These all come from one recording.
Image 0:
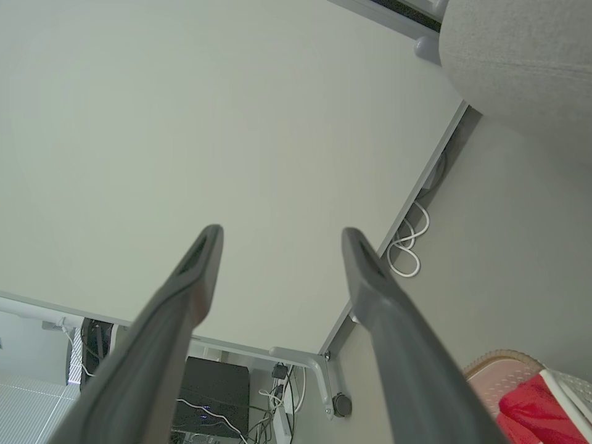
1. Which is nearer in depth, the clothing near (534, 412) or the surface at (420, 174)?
The clothing near (534, 412)
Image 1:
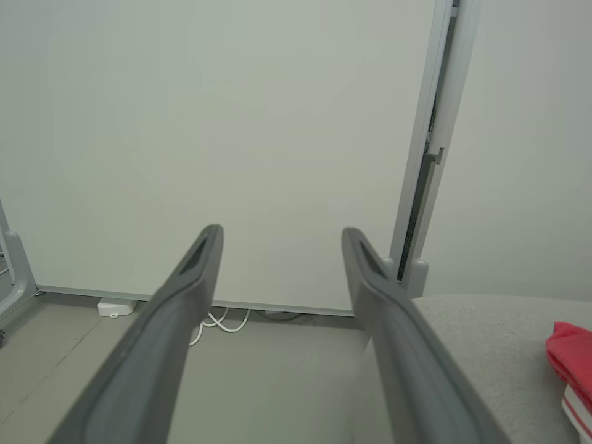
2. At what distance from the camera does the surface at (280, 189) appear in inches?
Roughly 25.9 inches
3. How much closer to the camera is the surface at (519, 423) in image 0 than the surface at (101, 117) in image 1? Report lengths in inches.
10.3 inches
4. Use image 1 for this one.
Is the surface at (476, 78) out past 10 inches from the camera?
Yep
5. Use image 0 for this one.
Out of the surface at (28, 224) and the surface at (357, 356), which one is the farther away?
The surface at (357, 356)
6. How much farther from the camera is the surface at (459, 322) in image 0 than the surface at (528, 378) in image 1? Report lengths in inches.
13.7 inches
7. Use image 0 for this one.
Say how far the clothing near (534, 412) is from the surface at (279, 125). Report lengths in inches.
Roughly 24.8 inches
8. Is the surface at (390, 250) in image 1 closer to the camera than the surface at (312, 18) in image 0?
Nope
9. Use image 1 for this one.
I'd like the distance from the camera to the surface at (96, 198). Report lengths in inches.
Roughly 27.0 inches
